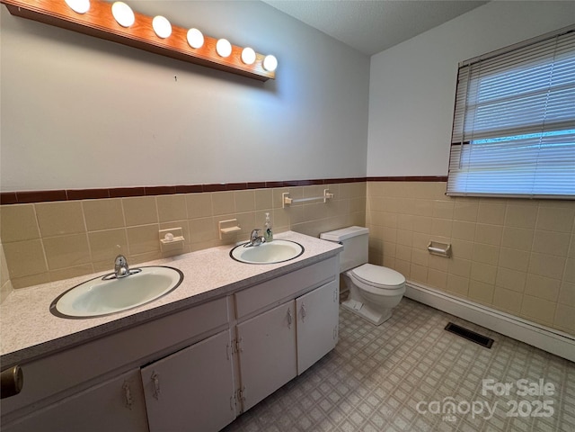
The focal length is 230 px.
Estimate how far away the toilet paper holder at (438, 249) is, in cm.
197.3
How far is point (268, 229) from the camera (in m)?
1.539
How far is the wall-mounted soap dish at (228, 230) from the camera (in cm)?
144.9
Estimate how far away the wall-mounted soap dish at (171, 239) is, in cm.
124.3
